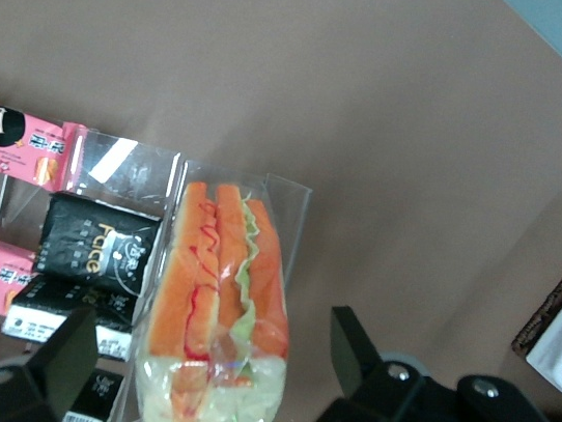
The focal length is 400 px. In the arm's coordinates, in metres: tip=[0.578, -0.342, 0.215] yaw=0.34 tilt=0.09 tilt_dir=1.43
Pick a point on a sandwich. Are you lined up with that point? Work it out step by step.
Sandwich: pixel (218, 297)
Going straight down, the gripper lands at: (216, 310)
Gap right in the image: about 0.001 m
Gap up in the image: about 0.009 m
Image right, in the arm's axes = (cos(yaw), sin(yaw)) = (cos(0.34), sin(0.34)) = (0.943, 0.333)
Image up, in the arm's axes = (-sin(yaw), cos(yaw)) = (-0.333, 0.943)
Move = gap right * image right + gap up * image up = 0.001 * (0.943, 0.333) + 0.009 * (-0.333, 0.943) = (-0.002, 0.009) m
Goal = tip + move = (0.578, -0.342) + (-0.002, 0.009) = (0.576, -0.333) m
Distance to move = sqrt((-0.002)^2 + 0.009^2) = 0.009 m
Lined up (within 0.02 m)? 0.009 < 0.02, so yes
